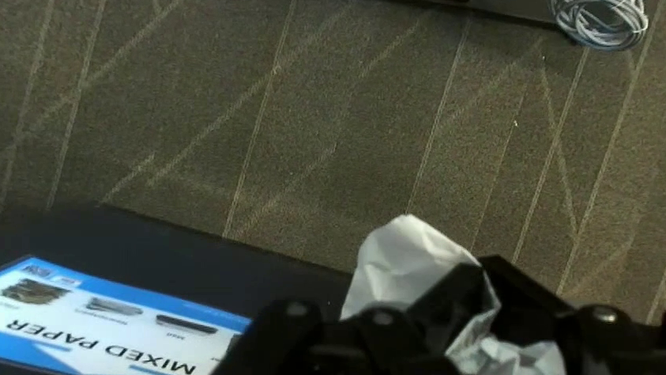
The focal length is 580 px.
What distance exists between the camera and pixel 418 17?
3.337 feet

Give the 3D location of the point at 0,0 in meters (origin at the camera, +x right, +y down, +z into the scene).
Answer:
(-0.547, -0.308, 1.013)

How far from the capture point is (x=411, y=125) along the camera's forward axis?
3.394 ft

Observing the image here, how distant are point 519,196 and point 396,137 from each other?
0.829 feet

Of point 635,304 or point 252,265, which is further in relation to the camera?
point 635,304

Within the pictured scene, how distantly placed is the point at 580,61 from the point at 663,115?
190 millimetres

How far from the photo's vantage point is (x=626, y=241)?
41.68 inches

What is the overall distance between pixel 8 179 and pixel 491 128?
0.848 meters

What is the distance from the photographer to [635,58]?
3.362ft

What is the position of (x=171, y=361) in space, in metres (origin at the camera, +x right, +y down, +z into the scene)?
(-0.132, 0.143, 0.482)

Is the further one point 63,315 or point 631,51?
point 631,51

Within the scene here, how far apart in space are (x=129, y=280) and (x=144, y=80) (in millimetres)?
481

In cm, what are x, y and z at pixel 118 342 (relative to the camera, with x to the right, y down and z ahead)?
(-17.7, 12.8, 49.0)

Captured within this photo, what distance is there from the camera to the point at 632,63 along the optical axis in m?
1.026

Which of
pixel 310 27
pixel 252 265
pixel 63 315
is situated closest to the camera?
pixel 63 315

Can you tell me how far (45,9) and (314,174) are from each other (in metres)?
0.521

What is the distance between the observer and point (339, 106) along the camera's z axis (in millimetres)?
1030

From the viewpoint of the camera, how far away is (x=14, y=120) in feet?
3.381

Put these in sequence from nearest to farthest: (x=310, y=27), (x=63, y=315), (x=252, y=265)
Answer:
(x=63, y=315) < (x=252, y=265) < (x=310, y=27)

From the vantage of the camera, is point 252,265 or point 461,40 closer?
point 252,265

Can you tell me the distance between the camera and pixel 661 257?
1063 millimetres

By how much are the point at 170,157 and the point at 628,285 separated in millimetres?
882

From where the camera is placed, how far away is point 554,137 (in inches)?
40.84
